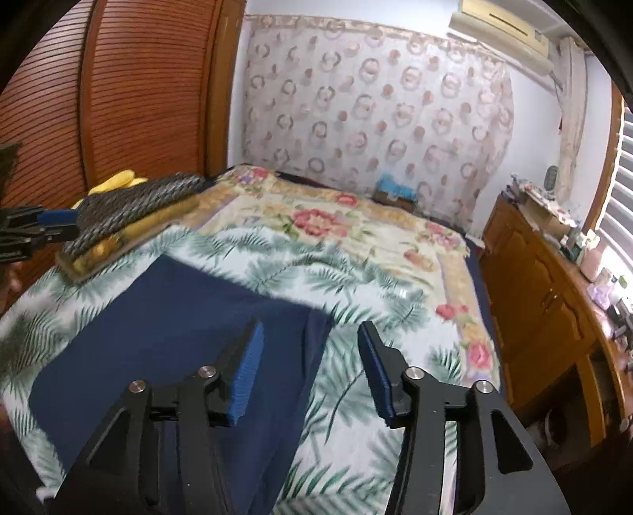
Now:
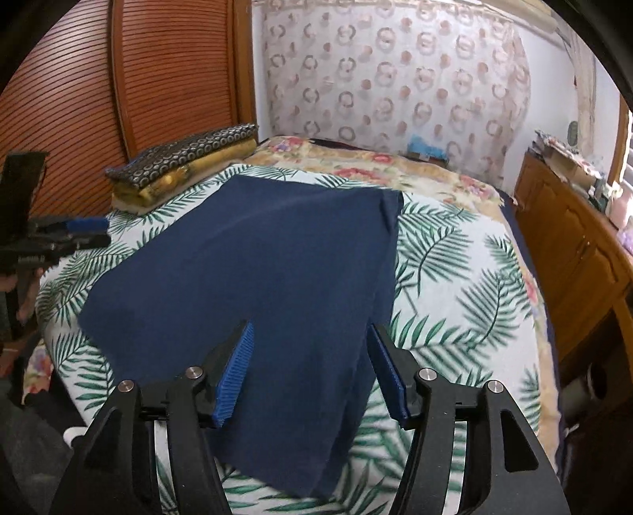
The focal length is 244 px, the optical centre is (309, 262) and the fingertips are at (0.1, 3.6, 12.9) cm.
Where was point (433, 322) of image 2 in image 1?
[335, 470]
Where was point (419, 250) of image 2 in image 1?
[341, 383]
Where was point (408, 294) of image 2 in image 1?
[315, 440]
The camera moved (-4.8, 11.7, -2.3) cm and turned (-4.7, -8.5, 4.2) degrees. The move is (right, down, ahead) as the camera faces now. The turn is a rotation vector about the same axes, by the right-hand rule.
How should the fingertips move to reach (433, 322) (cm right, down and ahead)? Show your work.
Same point in image 1: (335, 470)
Lens distortion: too large to triangulate
Depth ≈ 18.8 cm
Right of the camera ≈ 10.8 cm
Down from the camera ≈ 5.1 cm
Offset = (right, down, depth) - fingertips = (10.8, 5.1, 18.8) - (0.1, 3.6, 12.9) = (10.7, 1.5, 5.9) cm
Would closing now pinch that exact spot? no
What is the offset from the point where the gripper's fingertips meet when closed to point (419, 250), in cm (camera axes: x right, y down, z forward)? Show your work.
Same point in image 1: (341, 383)
Lens distortion: too large to triangulate
Depth ≈ 25.7 cm
Right of the camera ≈ 12.5 cm
Down from the camera ≈ -1.4 cm
Offset = (right, down, depth) - fingertips = (12.5, -1.4, 25.7) - (0.1, 3.6, 12.9) = (12.4, -5.0, 12.8) cm
Would closing now pinch that exact spot? no
